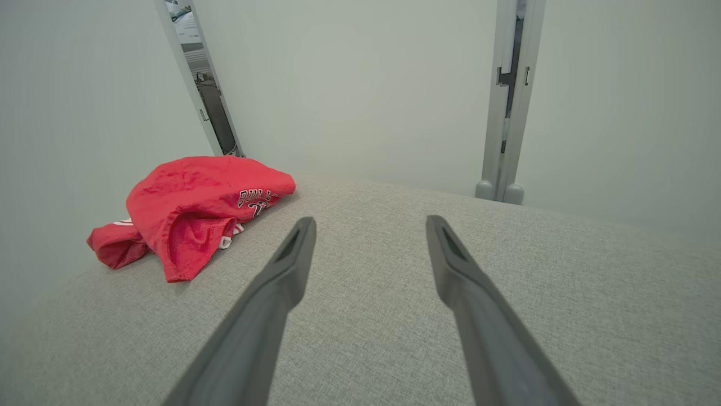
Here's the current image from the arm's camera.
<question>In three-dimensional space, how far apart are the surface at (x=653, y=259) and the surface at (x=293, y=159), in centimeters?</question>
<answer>96.7 cm</answer>
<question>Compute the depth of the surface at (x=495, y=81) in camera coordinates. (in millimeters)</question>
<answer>582 mm</answer>
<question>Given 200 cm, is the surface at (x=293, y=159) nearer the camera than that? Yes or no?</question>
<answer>Yes</answer>
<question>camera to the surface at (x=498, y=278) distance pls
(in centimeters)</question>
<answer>25.5 cm</answer>
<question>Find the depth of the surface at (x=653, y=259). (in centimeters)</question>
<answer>25.9 cm</answer>
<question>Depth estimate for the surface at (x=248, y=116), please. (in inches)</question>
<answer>41.6 in</answer>
